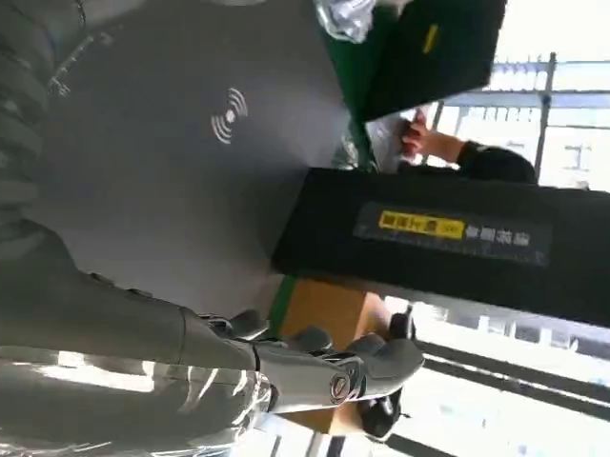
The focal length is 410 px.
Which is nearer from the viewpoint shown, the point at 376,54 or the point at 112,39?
the point at 112,39

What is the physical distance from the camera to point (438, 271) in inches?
17.43

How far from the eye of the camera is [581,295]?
1.242 ft

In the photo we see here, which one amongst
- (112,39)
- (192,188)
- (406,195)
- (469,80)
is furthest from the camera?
(469,80)

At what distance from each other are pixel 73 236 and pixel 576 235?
45.3 centimetres

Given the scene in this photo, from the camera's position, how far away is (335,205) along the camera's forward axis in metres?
0.54

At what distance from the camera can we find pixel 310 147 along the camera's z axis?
1.888 ft

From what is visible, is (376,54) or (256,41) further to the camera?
(376,54)

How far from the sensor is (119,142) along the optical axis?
0.31 m

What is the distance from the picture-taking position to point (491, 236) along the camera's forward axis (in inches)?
17.38

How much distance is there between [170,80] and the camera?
34.4 cm

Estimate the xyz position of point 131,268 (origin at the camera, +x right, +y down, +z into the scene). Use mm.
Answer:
(-142, 32, 339)

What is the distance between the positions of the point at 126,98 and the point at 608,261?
17.73 inches

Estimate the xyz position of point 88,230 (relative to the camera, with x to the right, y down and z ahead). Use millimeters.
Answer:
(-157, 2, 302)

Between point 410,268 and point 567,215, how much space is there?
0.561 feet

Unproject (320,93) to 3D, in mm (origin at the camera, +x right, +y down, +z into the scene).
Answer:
(22, -189, 578)

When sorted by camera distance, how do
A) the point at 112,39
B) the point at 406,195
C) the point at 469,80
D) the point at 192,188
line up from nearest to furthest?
1. the point at 112,39
2. the point at 192,188
3. the point at 406,195
4. the point at 469,80

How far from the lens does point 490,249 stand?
1.426ft

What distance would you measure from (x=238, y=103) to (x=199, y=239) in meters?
0.14

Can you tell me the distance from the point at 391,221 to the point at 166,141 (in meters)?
0.27

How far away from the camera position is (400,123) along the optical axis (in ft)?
3.43

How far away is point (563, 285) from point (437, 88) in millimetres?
451

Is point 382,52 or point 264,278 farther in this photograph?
point 382,52
